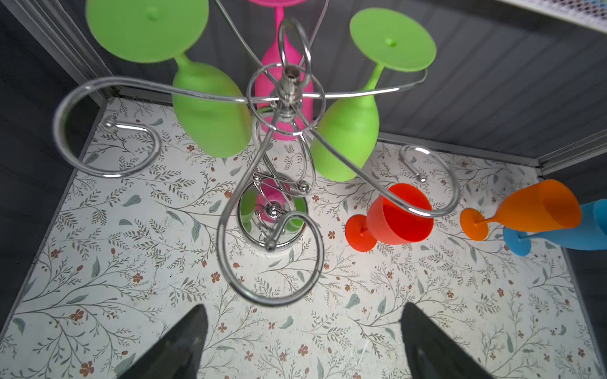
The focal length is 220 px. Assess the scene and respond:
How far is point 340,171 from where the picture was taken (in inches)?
11.61

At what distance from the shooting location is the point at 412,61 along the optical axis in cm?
17.7

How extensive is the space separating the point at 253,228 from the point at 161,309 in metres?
0.194

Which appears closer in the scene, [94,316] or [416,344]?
[416,344]

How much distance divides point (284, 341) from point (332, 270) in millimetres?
146

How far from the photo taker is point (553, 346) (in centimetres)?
46.3

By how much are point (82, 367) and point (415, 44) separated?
1.909ft

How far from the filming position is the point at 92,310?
13.85 inches

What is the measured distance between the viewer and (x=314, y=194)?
0.486m

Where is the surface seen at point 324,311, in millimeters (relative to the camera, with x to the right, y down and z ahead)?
(41, 215, 411)

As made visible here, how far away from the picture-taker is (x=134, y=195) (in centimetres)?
42.1

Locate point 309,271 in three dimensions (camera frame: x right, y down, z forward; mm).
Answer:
(12, 153, 430)

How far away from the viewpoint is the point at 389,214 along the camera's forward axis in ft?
1.282

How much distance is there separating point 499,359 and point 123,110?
0.917 metres

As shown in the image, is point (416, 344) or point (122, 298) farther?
point (122, 298)

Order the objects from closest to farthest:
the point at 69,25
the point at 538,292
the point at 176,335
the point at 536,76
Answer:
1. the point at 176,335
2. the point at 69,25
3. the point at 536,76
4. the point at 538,292

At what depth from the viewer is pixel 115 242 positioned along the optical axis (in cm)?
39.0

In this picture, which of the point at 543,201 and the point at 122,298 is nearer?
the point at 122,298

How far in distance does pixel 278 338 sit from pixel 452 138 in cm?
64.0

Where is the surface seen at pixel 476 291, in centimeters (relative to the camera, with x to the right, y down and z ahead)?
(37.9, 21.0, 47.5)

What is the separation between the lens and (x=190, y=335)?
79 mm

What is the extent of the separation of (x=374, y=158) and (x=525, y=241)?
415 mm

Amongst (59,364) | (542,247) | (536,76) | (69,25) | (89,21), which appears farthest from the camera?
(542,247)
